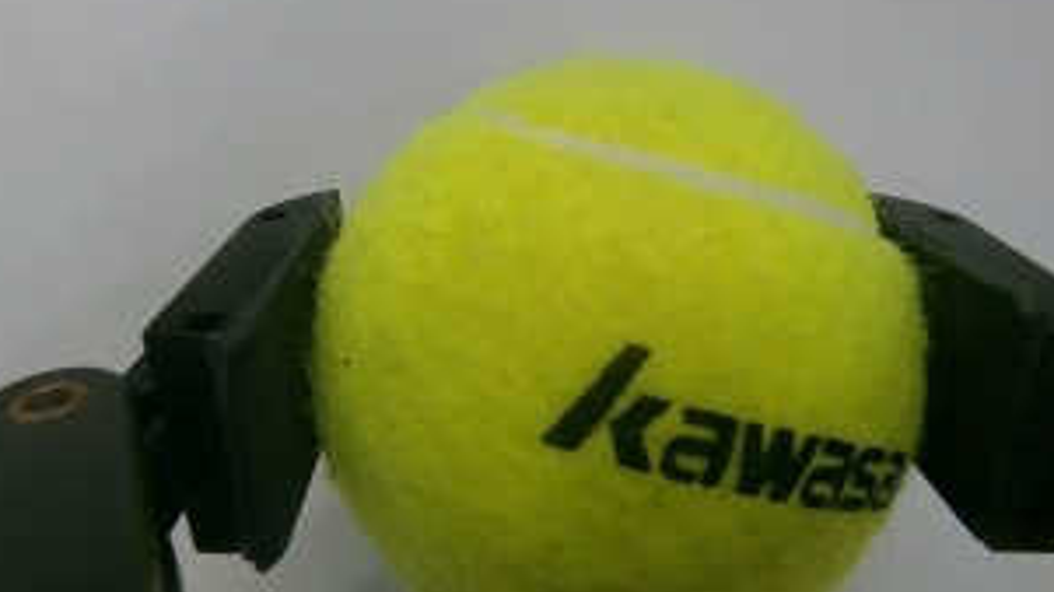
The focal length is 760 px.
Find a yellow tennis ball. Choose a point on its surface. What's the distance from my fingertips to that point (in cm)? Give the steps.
Where the fingertips would meet: pixel (583, 278), depth ≈ 10.8 cm
Yellow tennis ball: pixel (618, 355), depth ≈ 6.9 cm
Forward = object depth − fingertip depth = 6.9 − 10.8 = -3.9 cm
Right of the fingertips ≈ 0.2 cm
Down from the fingertips ≈ 0.9 cm
Straight-line distance = √(forward² + right² + down²) = √((-3.9)² + 0.2² + 0.9²) = 4.0 cm
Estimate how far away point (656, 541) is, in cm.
7.4
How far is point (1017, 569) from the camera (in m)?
0.14
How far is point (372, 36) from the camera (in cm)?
16.0
